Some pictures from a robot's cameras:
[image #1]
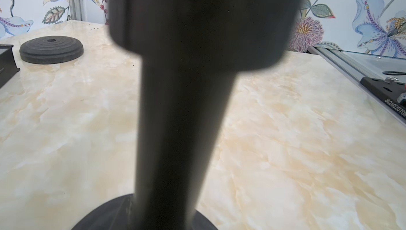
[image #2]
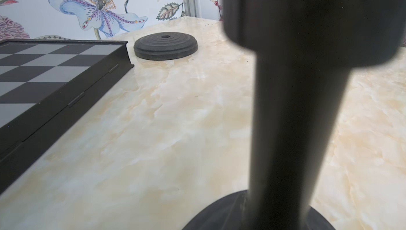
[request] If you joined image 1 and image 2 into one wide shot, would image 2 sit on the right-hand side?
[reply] No
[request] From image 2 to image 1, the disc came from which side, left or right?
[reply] Right
